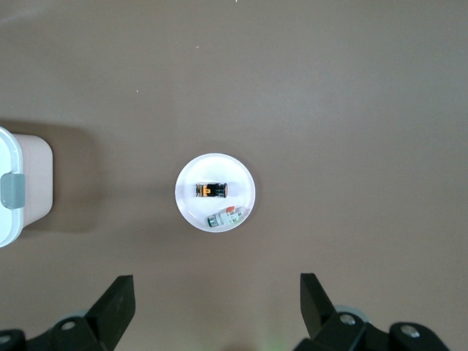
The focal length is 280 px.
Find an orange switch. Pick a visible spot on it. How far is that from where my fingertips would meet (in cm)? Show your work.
Where the fingertips would meet: at (216, 279), depth ~ 16.4 cm
Orange switch: at (212, 191), depth ~ 63.7 cm
Forward = object depth - fingertip depth = 63.7 - 16.4 = 47.3 cm
Right of the fingertips ~ -4.1 cm
Down from the fingertips ~ -2.7 cm
Total distance = sqrt(forward**2 + right**2 + down**2) = sqrt(47.3**2 + (-4.1)**2 + (-2.7)**2) = 47.6 cm
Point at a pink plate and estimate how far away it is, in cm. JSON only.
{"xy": [234, 172], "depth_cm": 65.7}
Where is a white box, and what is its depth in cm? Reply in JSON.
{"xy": [16, 219], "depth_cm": 52.7}
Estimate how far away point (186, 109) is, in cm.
64.4
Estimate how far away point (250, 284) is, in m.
0.697
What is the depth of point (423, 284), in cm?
68.8
